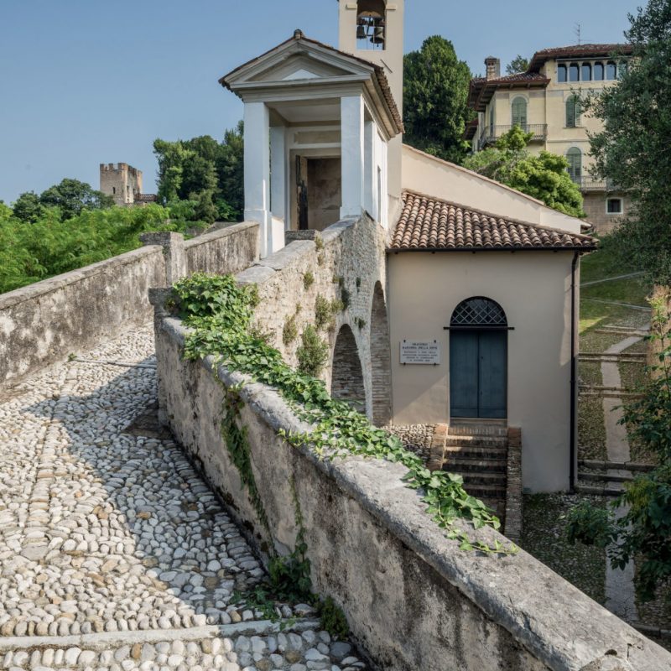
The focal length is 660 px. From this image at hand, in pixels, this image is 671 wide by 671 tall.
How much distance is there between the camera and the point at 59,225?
12781 mm

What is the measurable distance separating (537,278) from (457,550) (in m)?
13.7

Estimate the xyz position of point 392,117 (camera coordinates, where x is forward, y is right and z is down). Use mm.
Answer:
(13844, 1185, -4574)

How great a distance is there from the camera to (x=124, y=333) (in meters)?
9.05

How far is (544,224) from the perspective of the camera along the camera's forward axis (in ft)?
57.1

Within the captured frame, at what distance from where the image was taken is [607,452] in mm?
15883

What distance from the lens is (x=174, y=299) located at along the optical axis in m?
6.07

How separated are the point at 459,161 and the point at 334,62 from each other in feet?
97.8

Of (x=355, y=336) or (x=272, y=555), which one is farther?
(x=355, y=336)

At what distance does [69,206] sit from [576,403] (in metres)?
38.9

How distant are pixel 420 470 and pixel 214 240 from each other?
25.2 ft

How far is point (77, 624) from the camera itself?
338 cm

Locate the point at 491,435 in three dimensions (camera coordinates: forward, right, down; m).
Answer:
(15.79, 3.71, 2.39)

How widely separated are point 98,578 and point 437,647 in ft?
6.86

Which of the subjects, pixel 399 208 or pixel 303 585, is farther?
pixel 399 208

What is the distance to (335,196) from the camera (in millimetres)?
15883

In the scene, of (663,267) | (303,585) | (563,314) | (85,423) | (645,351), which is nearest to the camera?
(303,585)

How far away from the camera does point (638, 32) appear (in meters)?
10.8

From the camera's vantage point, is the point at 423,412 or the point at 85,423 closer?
the point at 85,423

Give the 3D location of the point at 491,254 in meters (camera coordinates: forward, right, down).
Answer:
(15.49, 3.66, -1.90)

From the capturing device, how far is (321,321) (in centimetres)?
866

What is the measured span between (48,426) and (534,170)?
23.7 metres

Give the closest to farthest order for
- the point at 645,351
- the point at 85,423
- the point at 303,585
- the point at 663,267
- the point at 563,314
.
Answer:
the point at 303,585, the point at 85,423, the point at 663,267, the point at 563,314, the point at 645,351
